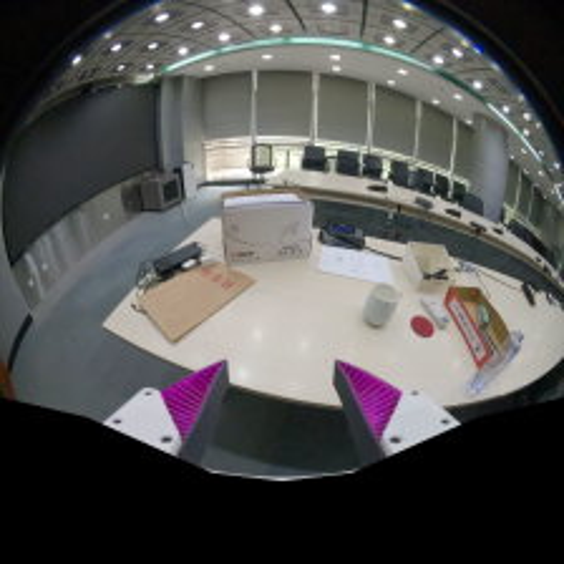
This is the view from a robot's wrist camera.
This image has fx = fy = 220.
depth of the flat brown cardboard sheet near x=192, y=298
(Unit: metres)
Roughly 0.645 m from the viewpoint.
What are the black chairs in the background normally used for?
Sitting on
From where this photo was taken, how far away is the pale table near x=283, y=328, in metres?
The camera is 0.576 m from the pale table near x=283, y=328.
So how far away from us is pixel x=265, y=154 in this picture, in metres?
Estimated at 4.503 m.
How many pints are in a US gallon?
Eight pints
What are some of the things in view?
Table, boxes, mug, papers, office chairs, gripper fingers
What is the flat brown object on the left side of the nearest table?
It is a flat brown envelope or piece of cardboard with red markings.
